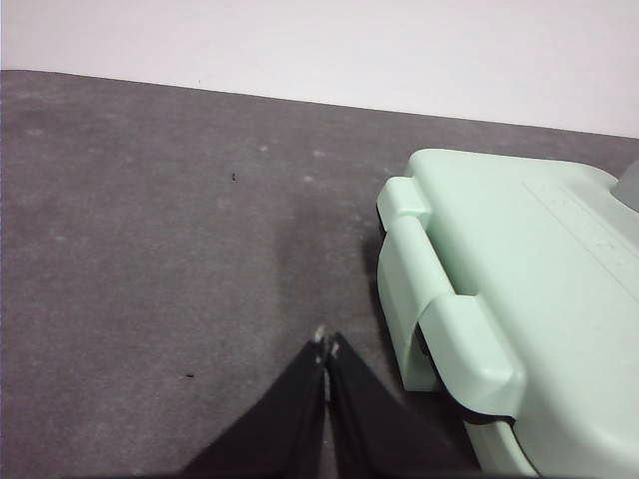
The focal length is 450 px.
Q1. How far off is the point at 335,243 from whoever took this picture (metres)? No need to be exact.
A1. About 0.38 metres

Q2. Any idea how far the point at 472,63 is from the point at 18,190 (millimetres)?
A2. About 608 millimetres

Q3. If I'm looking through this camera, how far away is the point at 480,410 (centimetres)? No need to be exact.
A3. About 19 centimetres

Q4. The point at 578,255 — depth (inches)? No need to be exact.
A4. About 9 inches

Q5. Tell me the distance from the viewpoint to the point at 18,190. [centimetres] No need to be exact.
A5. About 38 centimetres

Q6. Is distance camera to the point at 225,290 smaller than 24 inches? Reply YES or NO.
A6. YES

